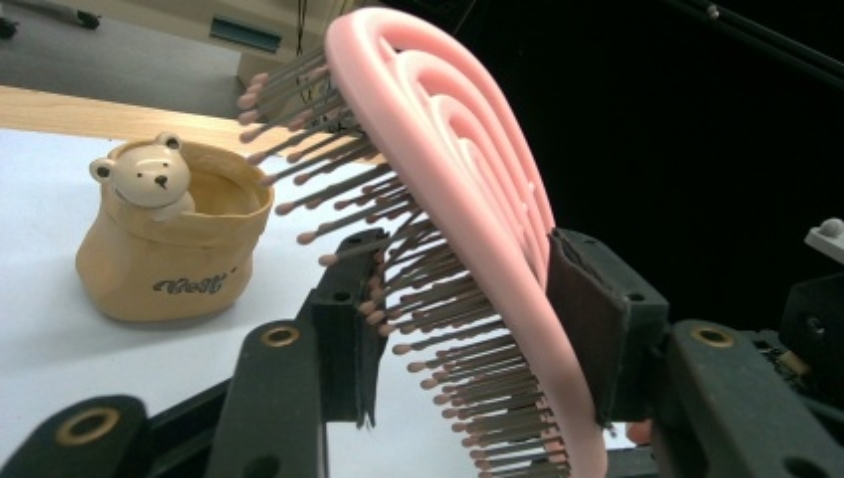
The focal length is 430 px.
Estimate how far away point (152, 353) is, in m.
0.220
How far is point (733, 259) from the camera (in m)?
0.945
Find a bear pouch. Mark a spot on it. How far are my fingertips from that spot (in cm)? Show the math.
Where the fingertips would meet: pixel (459, 267), depth ~ 11.4 cm
Bear pouch: pixel (170, 239), depth ~ 20.0 cm
Forward = object depth - fingertip depth = 20.0 - 11.4 = 8.6 cm
Right of the fingertips ~ -12.7 cm
Down from the fingertips ~ -0.7 cm
Straight-line distance = sqrt(forward**2 + right**2 + down**2) = sqrt(8.6**2 + (-12.7)**2 + (-0.7)**2) = 15.4 cm
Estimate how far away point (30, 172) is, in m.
0.270
